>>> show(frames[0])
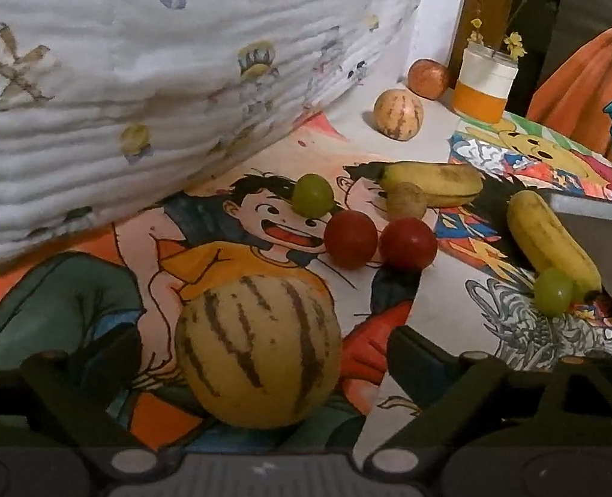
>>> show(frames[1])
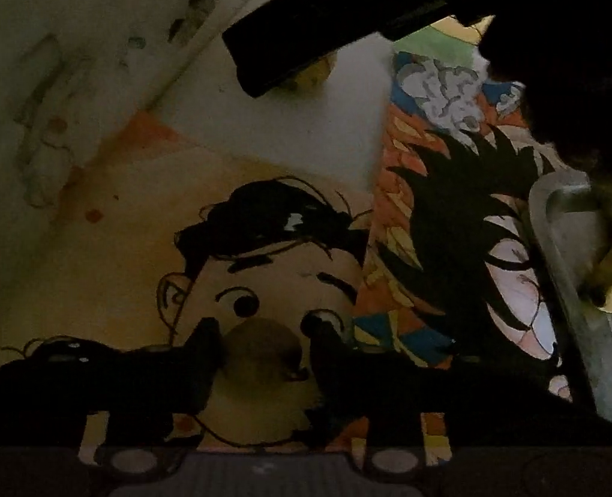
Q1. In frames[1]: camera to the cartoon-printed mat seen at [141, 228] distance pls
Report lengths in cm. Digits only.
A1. 18.4

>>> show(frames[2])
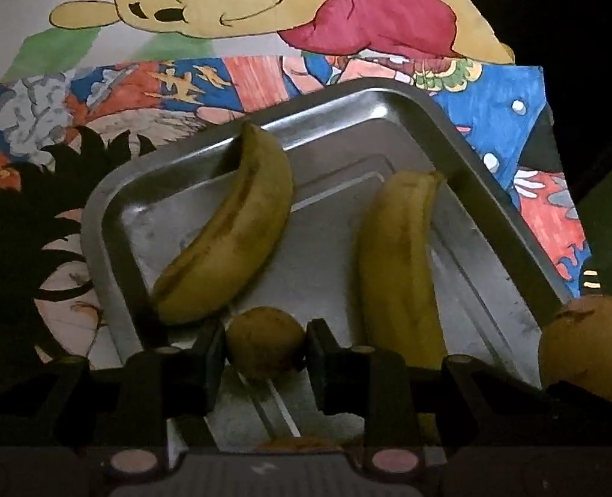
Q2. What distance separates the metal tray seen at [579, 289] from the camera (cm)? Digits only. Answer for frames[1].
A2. 20.9

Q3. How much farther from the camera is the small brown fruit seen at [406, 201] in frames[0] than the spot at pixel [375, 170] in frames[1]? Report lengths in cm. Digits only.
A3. 4.7

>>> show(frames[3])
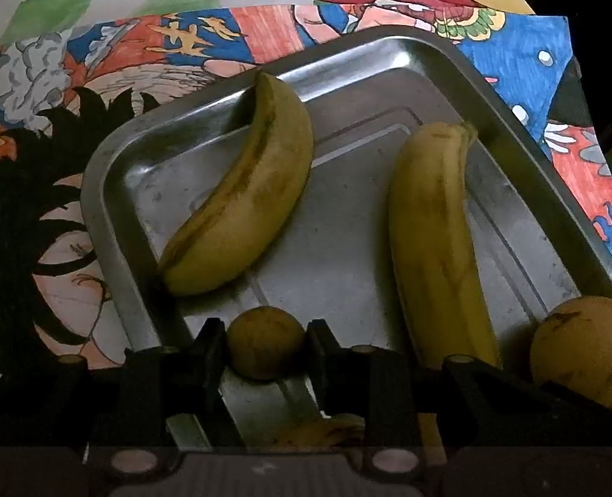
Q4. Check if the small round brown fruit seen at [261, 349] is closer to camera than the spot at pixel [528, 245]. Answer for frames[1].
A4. Yes

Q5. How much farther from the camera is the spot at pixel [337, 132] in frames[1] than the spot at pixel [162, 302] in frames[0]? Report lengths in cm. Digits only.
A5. 6.2

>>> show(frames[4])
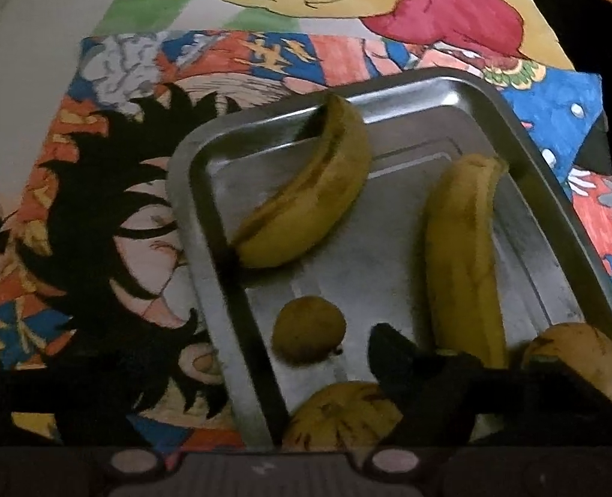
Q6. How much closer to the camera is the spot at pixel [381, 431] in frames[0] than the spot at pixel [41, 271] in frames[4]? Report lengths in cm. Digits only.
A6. 4.3

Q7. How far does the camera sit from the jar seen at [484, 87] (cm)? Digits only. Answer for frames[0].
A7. 55.5

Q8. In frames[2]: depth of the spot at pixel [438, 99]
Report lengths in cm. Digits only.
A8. 25.9

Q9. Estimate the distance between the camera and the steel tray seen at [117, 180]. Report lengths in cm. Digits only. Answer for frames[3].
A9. 18.2

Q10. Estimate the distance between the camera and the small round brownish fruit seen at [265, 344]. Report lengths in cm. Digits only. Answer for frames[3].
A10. 14.7

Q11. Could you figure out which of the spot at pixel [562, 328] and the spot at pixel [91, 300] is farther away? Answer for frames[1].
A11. spot at pixel [562, 328]

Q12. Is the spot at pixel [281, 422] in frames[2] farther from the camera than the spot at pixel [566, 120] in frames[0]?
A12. No

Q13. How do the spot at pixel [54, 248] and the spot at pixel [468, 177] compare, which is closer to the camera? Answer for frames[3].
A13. spot at pixel [54, 248]

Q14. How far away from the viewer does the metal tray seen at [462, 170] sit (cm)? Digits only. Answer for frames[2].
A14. 23.1

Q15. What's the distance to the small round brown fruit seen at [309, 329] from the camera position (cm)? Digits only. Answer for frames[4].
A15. 18.3

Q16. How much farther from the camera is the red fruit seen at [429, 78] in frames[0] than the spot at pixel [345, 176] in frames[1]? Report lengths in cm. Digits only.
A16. 38.4

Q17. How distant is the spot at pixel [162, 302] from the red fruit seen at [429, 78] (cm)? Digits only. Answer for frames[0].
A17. 56.3

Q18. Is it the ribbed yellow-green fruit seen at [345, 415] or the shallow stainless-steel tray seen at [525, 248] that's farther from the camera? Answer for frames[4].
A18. shallow stainless-steel tray

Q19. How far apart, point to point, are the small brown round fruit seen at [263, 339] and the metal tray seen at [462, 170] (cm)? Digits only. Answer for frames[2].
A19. 14.9

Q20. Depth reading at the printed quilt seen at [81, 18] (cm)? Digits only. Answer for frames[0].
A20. 11.1

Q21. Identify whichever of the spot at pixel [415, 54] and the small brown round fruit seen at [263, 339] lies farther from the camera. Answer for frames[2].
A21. spot at pixel [415, 54]

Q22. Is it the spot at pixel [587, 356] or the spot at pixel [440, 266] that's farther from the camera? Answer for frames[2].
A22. spot at pixel [440, 266]

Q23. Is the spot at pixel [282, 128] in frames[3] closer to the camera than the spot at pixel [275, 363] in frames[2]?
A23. No

